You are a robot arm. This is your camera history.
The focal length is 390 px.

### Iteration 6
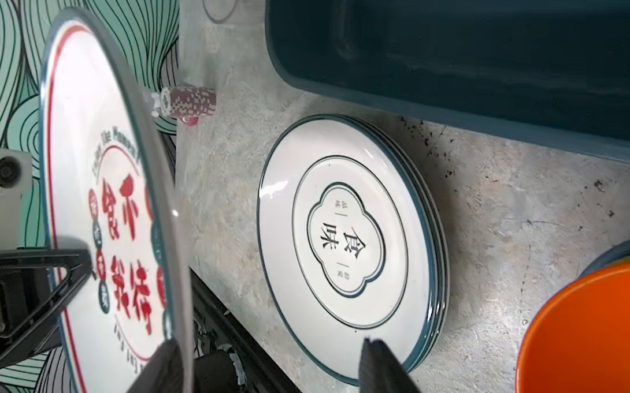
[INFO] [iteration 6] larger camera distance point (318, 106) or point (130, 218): point (318, 106)

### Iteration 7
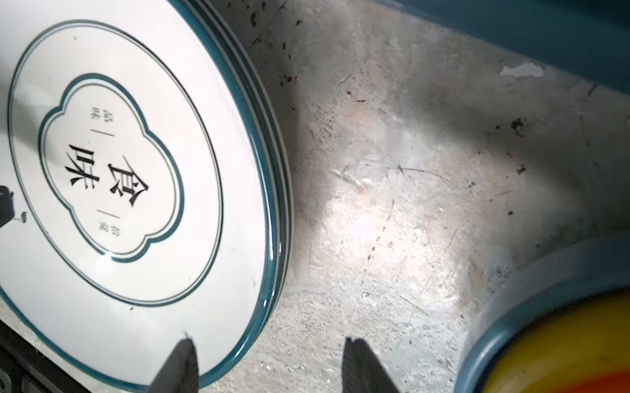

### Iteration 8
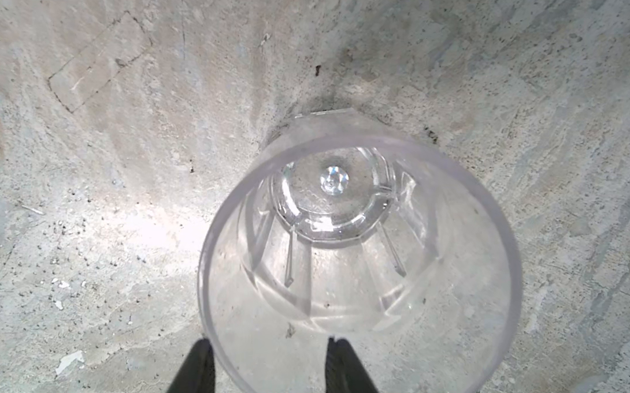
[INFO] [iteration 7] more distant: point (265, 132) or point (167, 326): point (167, 326)
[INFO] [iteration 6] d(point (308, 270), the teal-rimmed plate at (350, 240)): 6.7 cm
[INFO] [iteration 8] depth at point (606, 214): 20.3 cm
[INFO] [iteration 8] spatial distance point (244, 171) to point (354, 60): 7.1 cm
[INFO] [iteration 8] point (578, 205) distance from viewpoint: 20.1 cm
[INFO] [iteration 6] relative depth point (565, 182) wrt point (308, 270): -15.1 cm
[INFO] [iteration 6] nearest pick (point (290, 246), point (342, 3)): point (342, 3)
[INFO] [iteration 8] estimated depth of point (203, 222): 19.7 cm
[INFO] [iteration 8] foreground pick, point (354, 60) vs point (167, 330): point (354, 60)
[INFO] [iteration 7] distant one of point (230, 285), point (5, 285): point (5, 285)
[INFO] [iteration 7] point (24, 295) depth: 21.2 cm
